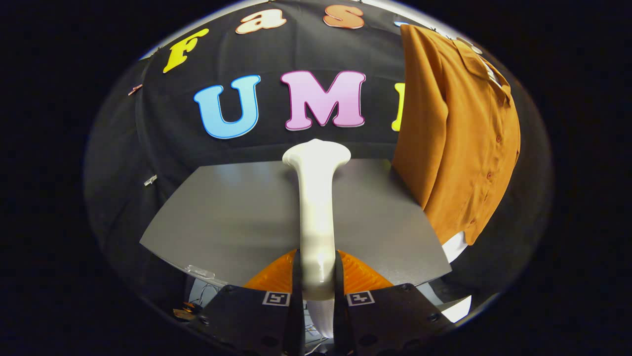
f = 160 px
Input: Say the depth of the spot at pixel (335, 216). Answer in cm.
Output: 24.0
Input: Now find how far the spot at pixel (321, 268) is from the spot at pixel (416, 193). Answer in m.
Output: 0.240
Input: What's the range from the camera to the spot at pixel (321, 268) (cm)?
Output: 11.2
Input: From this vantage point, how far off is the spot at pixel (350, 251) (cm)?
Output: 19.0
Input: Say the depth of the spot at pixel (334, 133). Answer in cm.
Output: 72.2
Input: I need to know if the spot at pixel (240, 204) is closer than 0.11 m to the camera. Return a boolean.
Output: false
